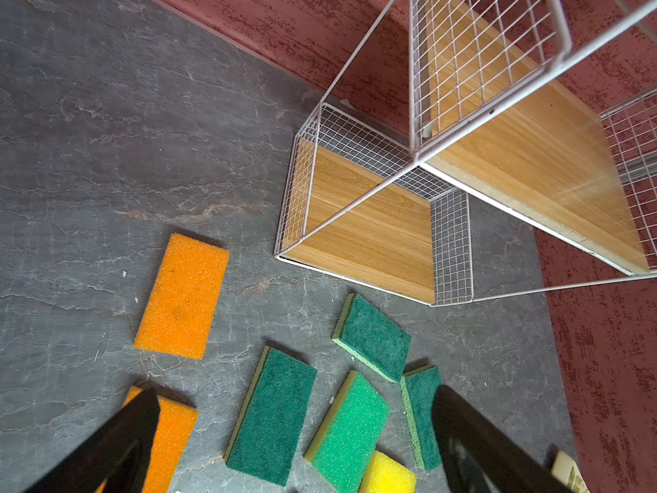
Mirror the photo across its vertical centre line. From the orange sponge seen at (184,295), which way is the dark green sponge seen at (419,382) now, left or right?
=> left
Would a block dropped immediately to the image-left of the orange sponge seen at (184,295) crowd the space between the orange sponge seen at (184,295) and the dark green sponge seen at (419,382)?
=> no
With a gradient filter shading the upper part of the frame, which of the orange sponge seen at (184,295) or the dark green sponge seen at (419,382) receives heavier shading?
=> the orange sponge
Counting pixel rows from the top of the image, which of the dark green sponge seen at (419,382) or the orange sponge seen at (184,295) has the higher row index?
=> the dark green sponge
